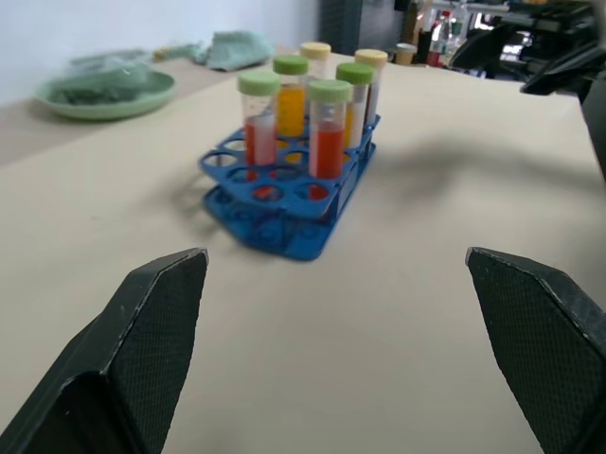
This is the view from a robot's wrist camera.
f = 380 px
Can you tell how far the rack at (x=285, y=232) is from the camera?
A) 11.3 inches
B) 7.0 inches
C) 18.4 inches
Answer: A) 11.3 inches
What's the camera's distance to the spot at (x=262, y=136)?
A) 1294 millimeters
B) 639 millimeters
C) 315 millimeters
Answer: C) 315 millimeters
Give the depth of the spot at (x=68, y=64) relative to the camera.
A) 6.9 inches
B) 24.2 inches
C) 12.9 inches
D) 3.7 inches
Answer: B) 24.2 inches
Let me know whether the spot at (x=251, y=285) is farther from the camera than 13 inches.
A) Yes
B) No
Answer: B) No
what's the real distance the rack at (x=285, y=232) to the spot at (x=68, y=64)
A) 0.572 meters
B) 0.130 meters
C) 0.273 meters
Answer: A) 0.572 meters
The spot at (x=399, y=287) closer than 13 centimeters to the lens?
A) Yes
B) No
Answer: B) No
